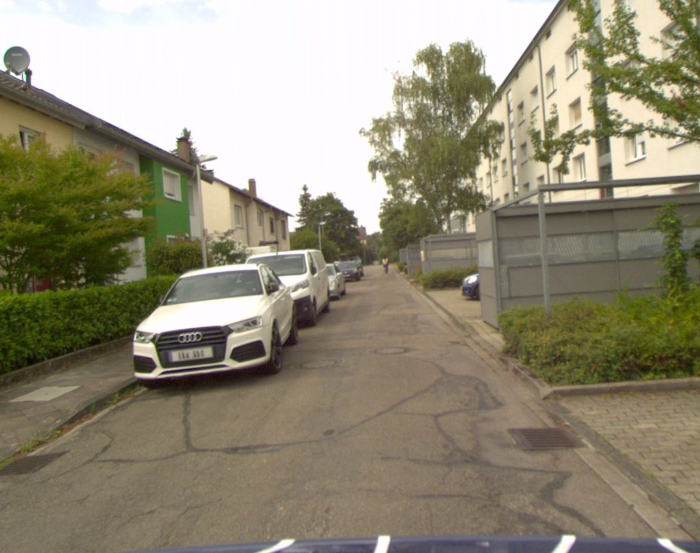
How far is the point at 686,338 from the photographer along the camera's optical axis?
601cm

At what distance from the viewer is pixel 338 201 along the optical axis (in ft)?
259

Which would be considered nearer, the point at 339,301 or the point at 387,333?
the point at 387,333

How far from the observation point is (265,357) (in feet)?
23.4

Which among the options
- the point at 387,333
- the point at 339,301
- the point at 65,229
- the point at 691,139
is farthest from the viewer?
the point at 339,301

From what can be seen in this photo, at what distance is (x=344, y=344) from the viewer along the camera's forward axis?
1052 cm

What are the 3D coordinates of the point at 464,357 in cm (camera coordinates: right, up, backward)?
(189, -130, -873)

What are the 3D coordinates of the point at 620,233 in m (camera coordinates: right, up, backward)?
(4.92, 0.78, -9.53)

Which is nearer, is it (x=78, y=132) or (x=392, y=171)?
(x=78, y=132)

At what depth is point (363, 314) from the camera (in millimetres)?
15647

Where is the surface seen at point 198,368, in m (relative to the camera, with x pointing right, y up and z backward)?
(-1.79, -1.09, -6.72)

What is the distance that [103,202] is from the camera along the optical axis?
11.2 metres

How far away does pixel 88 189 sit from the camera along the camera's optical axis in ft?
33.2

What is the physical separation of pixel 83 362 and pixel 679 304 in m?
8.80

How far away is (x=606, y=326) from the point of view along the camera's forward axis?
253 inches

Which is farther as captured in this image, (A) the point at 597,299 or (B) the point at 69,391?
(A) the point at 597,299

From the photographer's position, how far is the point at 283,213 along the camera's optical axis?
48345 mm

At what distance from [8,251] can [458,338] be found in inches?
308

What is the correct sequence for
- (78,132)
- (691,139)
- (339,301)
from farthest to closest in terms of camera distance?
(339,301) > (78,132) > (691,139)

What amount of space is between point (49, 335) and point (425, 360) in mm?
5667

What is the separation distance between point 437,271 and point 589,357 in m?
17.2

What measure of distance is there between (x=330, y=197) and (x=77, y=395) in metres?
72.7

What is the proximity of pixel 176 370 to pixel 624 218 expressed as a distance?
7866 millimetres
